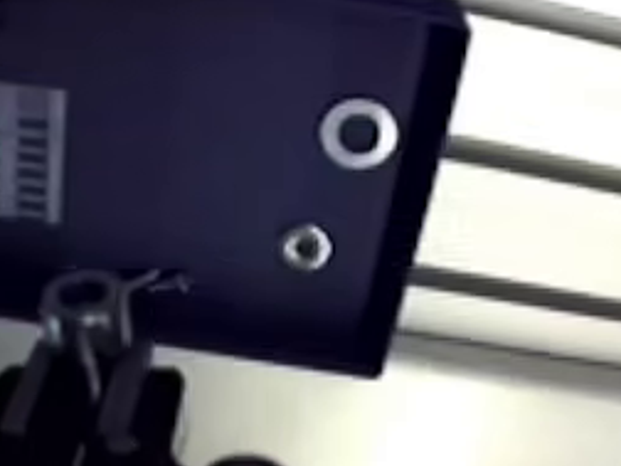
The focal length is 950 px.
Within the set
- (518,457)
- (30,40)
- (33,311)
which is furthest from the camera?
(518,457)

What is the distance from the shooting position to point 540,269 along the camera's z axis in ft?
1.073

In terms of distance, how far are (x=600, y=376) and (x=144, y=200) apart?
0.181 metres

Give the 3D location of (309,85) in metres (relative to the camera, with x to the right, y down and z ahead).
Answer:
(0.000, -0.045, 0.289)

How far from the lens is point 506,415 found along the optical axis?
34.7cm

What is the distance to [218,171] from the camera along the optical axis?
11.99 inches

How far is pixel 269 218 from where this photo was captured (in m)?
0.313

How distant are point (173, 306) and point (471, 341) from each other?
0.360 ft

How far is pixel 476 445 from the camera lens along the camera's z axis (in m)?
0.354

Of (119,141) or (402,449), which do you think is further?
(402,449)

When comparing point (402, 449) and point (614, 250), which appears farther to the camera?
point (402, 449)

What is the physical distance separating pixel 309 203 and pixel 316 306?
41 millimetres

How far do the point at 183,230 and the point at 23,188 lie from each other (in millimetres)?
56

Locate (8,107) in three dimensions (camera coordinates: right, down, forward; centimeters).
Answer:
(-9.7, -4.2, 29.5)

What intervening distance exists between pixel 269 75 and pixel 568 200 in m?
0.109

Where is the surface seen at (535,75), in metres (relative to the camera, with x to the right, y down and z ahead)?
(0.072, -0.050, 0.292)

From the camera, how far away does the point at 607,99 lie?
29.5cm

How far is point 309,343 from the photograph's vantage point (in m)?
0.326

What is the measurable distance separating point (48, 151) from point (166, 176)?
0.132 ft

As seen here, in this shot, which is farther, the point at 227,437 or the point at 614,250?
the point at 227,437

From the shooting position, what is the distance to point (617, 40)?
0.289 meters

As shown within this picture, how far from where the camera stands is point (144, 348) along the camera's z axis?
0.555ft

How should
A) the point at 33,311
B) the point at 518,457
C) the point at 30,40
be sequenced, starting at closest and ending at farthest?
the point at 30,40 < the point at 33,311 < the point at 518,457
